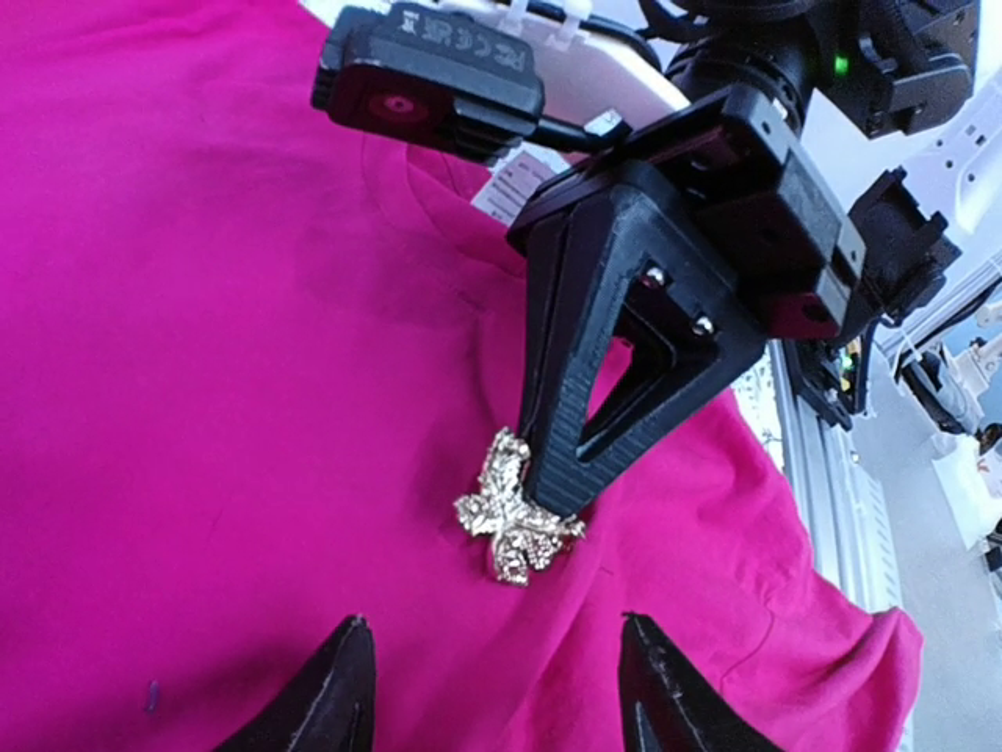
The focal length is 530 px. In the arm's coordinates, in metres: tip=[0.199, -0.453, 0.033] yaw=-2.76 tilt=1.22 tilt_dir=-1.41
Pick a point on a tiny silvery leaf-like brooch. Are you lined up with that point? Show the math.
Tiny silvery leaf-like brooch: at (526, 533)
Going straight down, the gripper lands at: (443, 656)
Gap right in the image ≈ 0.014 m
Gap up in the image ≈ 0.030 m
Image right, in the arm's axes = (cos(yaw), sin(yaw)) = (cos(-2.76), sin(-2.76)) = (-0.928, -0.372)
Image up, in the arm's axes = (-sin(yaw), cos(yaw)) = (0.372, -0.928)
Move = gap right × image right + gap up × image up = 0.014 × (-0.928, -0.372) + 0.030 × (0.372, -0.928) = (-0.002, -0.033) m
New position = tip + move = (0.199, -0.453) + (-0.002, -0.033) = (0.197, -0.486) m
Length of the move = √((-0.002)² + (-0.033)²) = 0.033 m
Lined up (within 0.02 m)? 0.033 ≥ 0.02, so no
